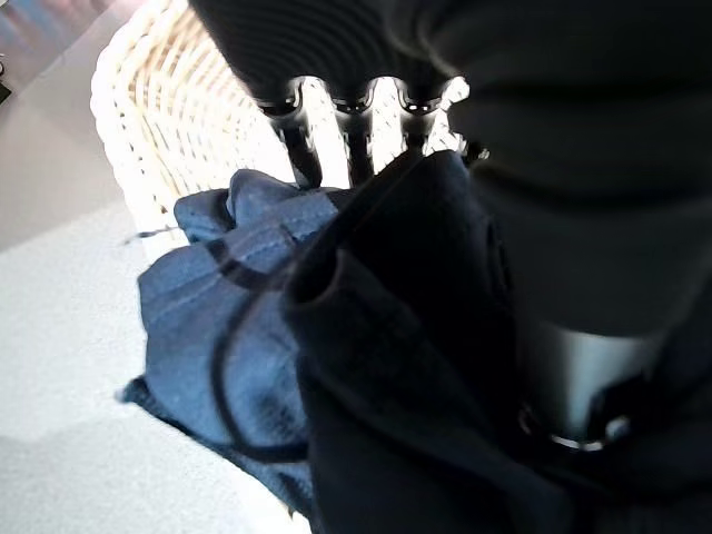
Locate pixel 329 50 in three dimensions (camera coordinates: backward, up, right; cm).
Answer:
(-7.8, 5.3, -0.8)

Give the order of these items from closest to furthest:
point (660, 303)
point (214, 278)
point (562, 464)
point (660, 303)
point (562, 464)
point (214, 278)

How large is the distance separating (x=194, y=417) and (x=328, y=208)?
7.8 centimetres

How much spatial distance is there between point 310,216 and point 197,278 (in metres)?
0.045

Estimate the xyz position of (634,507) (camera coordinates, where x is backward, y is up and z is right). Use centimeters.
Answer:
(-7.3, -4.7, 5.7)

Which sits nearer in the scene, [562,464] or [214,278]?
[562,464]

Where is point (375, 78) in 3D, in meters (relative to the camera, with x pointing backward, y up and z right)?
(-0.087, 0.052, 0.003)

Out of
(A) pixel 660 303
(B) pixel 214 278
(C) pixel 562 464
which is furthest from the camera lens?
(B) pixel 214 278

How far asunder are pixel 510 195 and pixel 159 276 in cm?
11.8

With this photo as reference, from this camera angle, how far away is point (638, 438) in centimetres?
7.8

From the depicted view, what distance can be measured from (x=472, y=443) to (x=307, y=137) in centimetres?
12.1

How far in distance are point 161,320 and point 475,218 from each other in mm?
107

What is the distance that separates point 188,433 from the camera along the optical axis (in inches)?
4.45

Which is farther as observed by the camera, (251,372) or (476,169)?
(251,372)

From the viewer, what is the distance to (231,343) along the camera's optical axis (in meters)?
0.107

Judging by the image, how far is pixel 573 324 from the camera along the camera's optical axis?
6.9cm

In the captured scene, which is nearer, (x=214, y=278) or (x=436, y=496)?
(x=436, y=496)

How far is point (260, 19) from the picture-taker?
0.071 meters

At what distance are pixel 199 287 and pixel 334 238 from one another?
5.7cm

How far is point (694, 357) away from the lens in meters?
0.074

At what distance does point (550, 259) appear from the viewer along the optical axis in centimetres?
6.2

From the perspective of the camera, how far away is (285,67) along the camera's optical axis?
86 millimetres

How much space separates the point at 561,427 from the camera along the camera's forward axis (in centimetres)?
8.7
